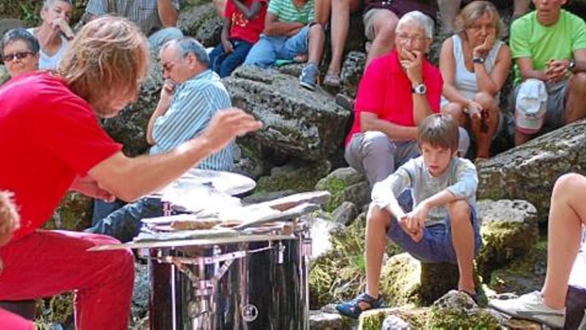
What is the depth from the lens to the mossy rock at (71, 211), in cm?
1265.3
